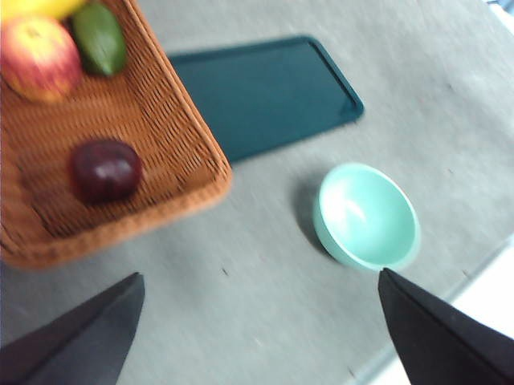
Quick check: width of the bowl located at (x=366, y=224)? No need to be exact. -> About 12cm, judging by the image.
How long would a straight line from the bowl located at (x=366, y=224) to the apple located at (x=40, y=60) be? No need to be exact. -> Looks like 38cm.
